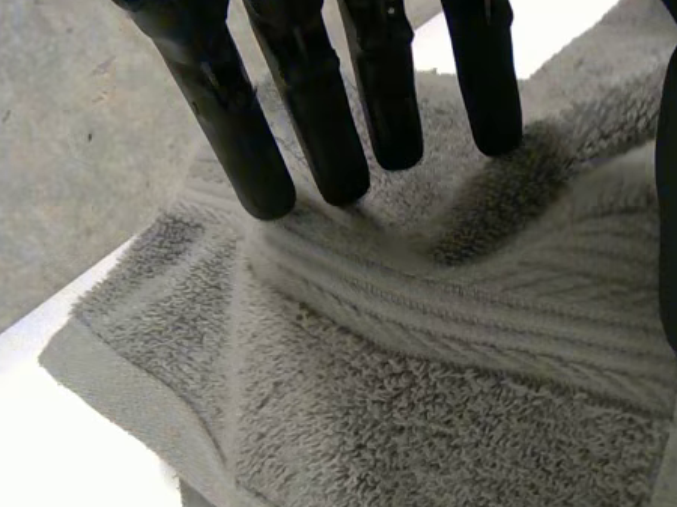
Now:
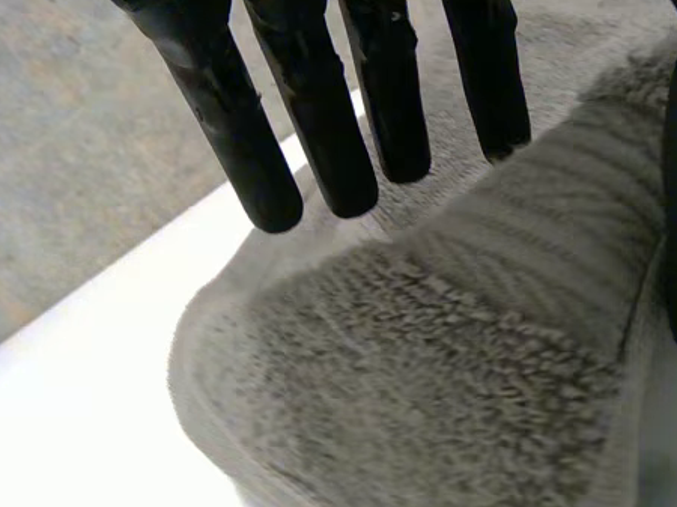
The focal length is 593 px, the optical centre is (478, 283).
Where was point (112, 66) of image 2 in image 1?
[3, 138]
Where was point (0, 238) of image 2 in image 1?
out of view
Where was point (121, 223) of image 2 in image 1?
[22, 285]
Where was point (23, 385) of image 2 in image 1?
out of view
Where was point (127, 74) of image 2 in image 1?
[19, 144]
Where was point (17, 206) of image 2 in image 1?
out of view
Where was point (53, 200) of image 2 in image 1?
out of view
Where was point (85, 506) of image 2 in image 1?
out of view
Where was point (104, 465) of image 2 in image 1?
out of view
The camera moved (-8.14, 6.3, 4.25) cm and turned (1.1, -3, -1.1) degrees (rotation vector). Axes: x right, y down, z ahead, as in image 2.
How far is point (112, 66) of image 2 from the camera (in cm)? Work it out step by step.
Match in image 1: (3, 138)
Lens distortion: small
With the camera's turn undone = (3, 138) rotated by (-1.1, 3, 1.1) degrees = (57, 147)
Parallax in y = 147 - 66 = 81 px
Pixels from centre = 147 - 283 = -136 px
Depth = (focal length * move down - pixels from centre * move ahead) / parallax = (593 * 6.3 - (-136) * 4.25) / 81 = (3735.9 - (-578)) / 81 = 4313.9 / 81 = 53.3 cm
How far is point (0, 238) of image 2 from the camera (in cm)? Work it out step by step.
Match in image 1: out of view, so can't triangulate
Estimated depth: about 53.2 cm
